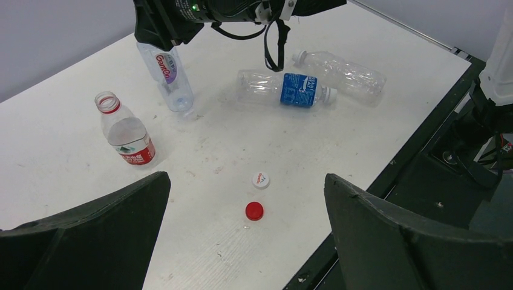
[request] Counting pixel rows from the top of the image, which of the red cap at column 253, row 208 or the small bottle at column 268, row 87 has the lower row index?
[reply] the small bottle
[request] If the image is revealed gradually from the bottom up, which of the white cap at column 261, row 180 or the small bottle at column 268, row 87 appears last?
[reply] the small bottle
